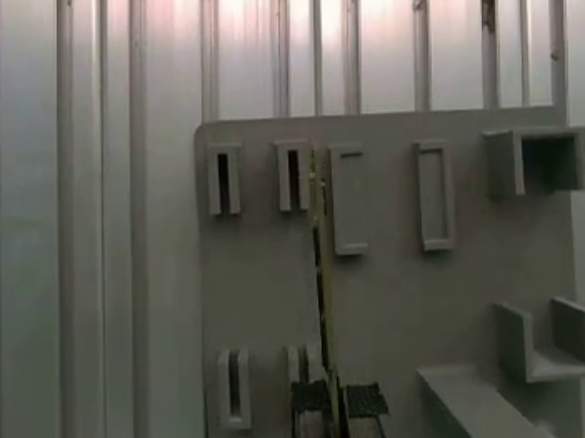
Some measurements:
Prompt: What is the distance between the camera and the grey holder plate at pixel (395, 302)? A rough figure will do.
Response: 37 centimeters

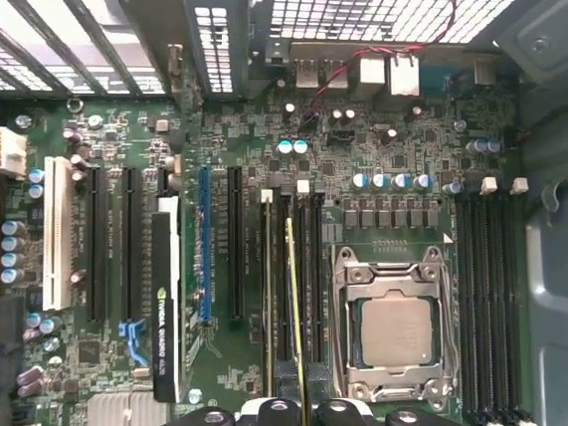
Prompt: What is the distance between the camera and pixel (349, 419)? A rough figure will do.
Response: 10 centimeters

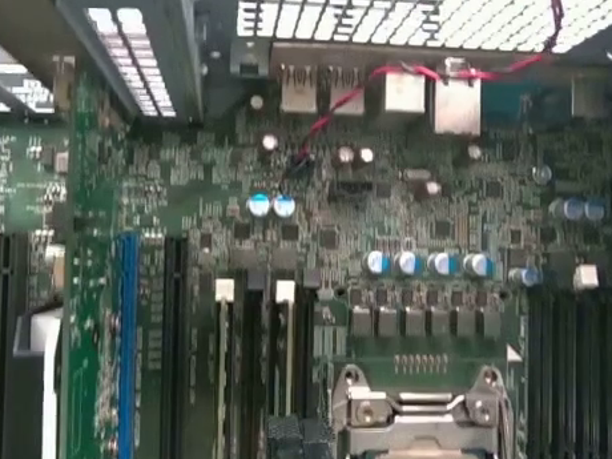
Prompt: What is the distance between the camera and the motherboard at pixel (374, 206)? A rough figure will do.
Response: 21 centimeters

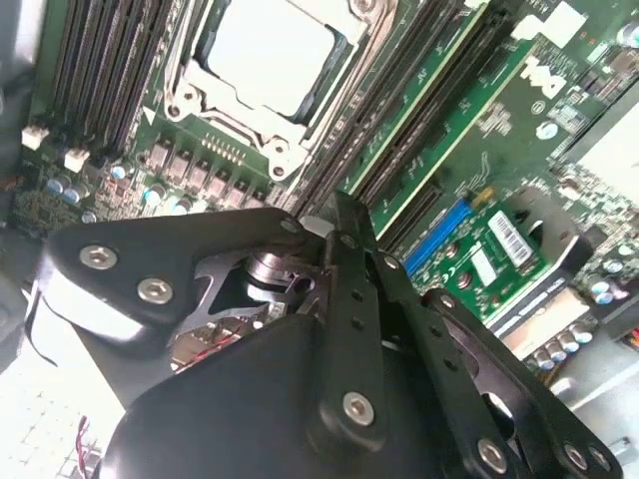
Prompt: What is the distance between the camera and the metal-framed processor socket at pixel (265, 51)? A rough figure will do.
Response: 16 centimeters

